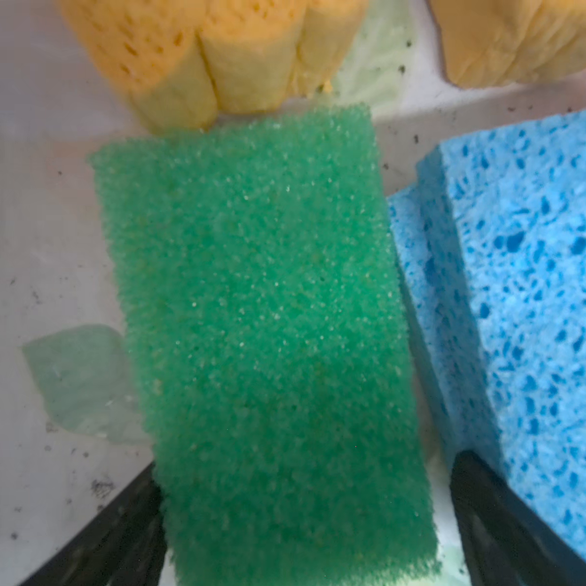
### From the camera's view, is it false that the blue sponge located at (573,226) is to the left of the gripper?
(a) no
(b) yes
b

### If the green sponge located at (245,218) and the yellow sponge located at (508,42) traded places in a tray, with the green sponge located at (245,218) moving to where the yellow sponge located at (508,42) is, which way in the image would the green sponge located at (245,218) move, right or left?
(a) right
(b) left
a

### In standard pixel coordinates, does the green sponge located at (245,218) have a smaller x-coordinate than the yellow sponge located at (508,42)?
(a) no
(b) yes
b

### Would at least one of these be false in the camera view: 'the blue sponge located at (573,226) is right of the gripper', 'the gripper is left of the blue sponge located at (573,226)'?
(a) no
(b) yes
a

